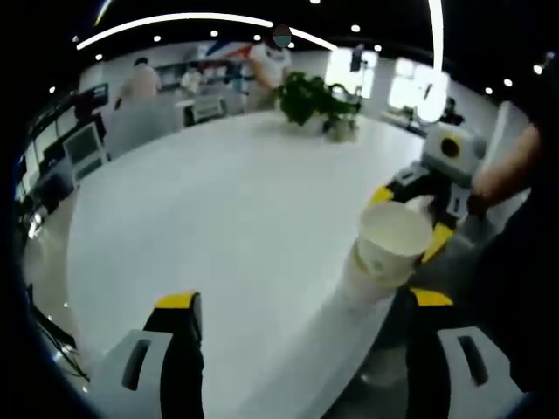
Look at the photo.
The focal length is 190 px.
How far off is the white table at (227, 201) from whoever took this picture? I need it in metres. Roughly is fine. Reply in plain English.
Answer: From the viewpoint of this photo, the white table at (227, 201) is 0.4 meters away.
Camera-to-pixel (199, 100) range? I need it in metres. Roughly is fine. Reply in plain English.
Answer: Pixel (199, 100) is at a depth of 2.1 meters.
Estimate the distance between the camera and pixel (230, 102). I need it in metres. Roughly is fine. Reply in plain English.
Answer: In camera coordinates, pixel (230, 102) has a depth of 2.1 meters.
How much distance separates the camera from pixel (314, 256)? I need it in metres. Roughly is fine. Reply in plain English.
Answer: The camera's distance to pixel (314, 256) comes out to 0.3 meters.
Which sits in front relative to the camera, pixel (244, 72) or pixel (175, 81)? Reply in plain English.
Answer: Of pixel (244, 72) and pixel (175, 81), the one in front from the camera's view is pixel (175, 81).
